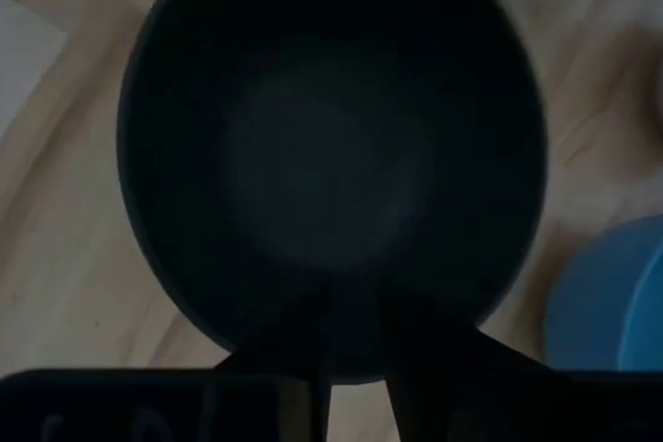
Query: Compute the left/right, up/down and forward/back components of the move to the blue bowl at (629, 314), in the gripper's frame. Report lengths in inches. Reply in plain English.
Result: The TCP reaches the blue bowl at (629, 314) after a tool-frame translation of 5.3 inches to the right, 1.9 inches down and 2.5 inches forward.
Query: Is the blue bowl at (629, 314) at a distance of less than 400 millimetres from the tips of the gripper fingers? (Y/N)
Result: Y
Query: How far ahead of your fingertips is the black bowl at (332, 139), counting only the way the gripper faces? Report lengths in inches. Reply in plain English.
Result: The remaining forward travel before the fingers are even with the black bowl at (332, 139) is 3.3 inches.
